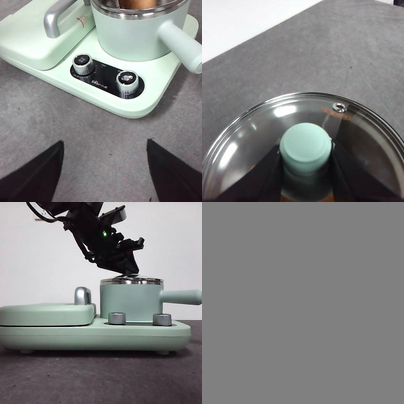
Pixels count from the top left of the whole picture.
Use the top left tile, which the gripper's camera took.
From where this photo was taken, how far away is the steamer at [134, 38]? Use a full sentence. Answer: The z-distance from the camera to the steamer at [134, 38] is 28.3 centimeters.
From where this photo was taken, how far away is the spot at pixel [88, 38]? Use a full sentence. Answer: The z-distance from the camera to the spot at pixel [88, 38] is 37.4 centimeters.
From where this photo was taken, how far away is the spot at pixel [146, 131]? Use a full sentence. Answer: The z-distance from the camera to the spot at pixel [146, 131] is 30.5 centimeters.
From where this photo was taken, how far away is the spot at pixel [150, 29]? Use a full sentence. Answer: The z-distance from the camera to the spot at pixel [150, 29] is 26.8 centimeters.
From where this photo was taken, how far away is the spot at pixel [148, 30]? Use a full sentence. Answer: The z-distance from the camera to the spot at pixel [148, 30] is 26.9 centimeters.
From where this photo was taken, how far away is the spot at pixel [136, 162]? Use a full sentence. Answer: The z-distance from the camera to the spot at pixel [136, 162] is 28.0 centimeters.
